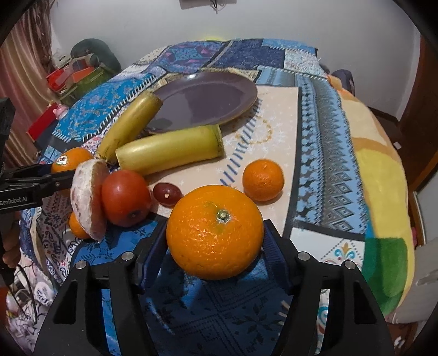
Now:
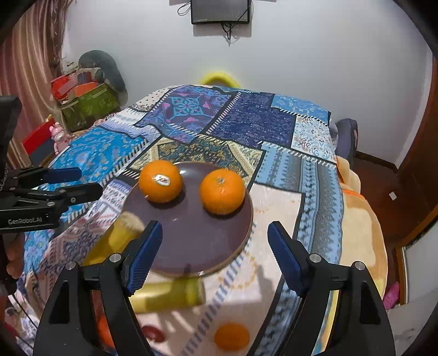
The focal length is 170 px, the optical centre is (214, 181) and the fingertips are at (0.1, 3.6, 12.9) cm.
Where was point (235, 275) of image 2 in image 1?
[251, 134]
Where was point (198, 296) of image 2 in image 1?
[218, 142]
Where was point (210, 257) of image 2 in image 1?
[224, 118]
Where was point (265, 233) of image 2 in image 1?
[271, 105]
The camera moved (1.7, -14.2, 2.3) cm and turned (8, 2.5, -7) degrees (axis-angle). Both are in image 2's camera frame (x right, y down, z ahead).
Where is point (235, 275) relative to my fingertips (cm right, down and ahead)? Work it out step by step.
Same point in image 1: (251, 134)
Lens distortion: too large to triangulate
Depth by eye ≈ 18.6 cm
Right of the camera ≈ 2.6 cm
Down from the camera ≈ 11.7 cm
Offset = (right, down, depth) - fingertips = (2.6, 11.7, 18.6) - (0.1, 3.6, 12.9) = (2.5, 8.1, 5.7) cm
Between the fingers? no
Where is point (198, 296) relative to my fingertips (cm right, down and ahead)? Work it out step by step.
Same point in image 1: (218, 142)
Lens distortion: too large to triangulate
Depth by eye ≈ 14.6 cm
Right of the camera ≈ -1.6 cm
Down from the camera ≈ 11.9 cm
Offset = (right, down, depth) - fingertips = (-1.6, 11.9, 14.6) - (0.1, 3.6, 12.9) = (-1.7, 8.3, 1.7) cm
Between the fingers? no
